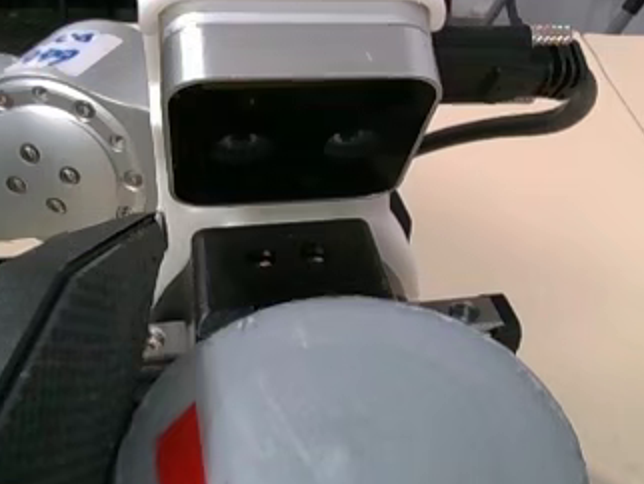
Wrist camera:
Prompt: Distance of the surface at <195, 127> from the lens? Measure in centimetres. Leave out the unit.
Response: 12.0

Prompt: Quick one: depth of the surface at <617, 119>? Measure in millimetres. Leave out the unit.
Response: 533

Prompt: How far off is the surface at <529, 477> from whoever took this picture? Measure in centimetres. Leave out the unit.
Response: 7.9

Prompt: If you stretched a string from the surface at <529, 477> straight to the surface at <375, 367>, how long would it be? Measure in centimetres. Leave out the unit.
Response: 1.9

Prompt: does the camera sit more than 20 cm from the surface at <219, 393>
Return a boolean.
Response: false

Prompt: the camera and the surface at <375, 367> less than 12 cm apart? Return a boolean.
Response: true

